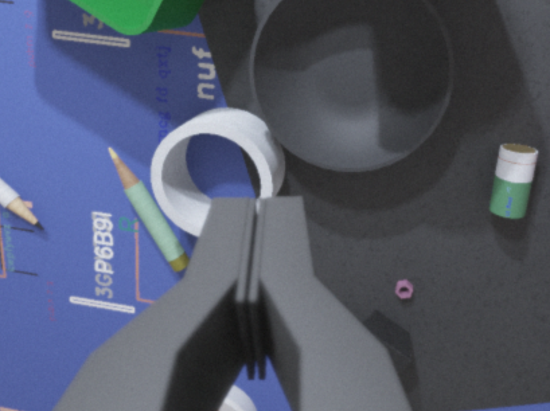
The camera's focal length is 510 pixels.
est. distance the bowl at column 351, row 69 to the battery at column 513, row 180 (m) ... 0.142
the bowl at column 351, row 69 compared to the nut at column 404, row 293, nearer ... bowl
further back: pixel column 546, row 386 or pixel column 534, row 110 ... pixel column 546, row 386
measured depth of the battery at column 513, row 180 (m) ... 0.354
